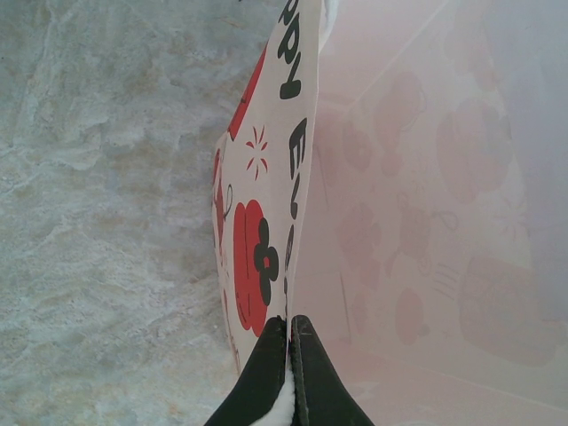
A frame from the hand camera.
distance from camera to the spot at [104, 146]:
33.1 cm
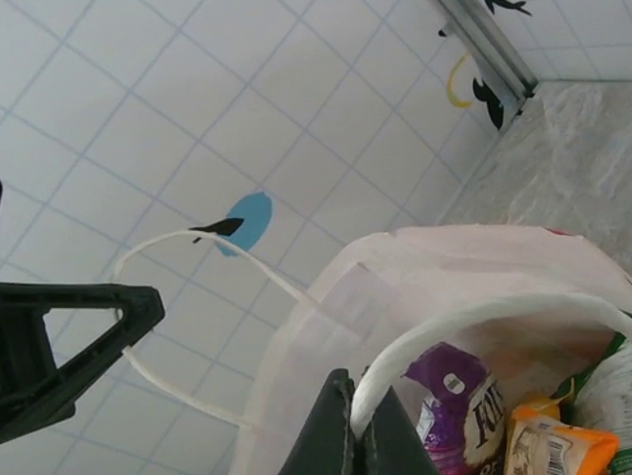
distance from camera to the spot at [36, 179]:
49.5 cm
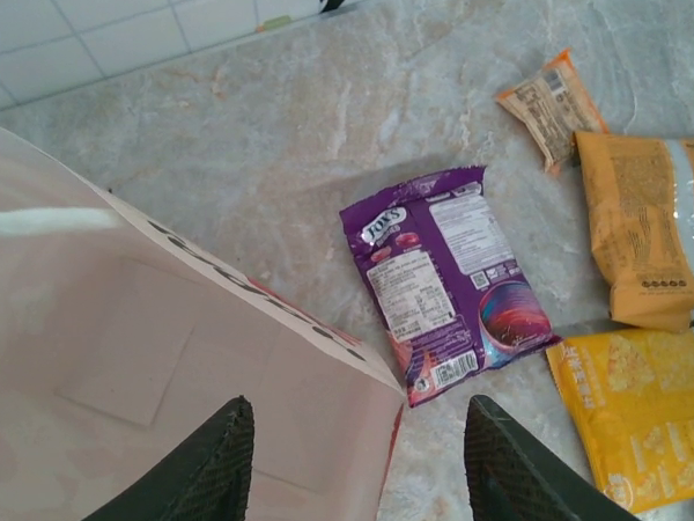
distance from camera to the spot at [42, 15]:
33.9 cm
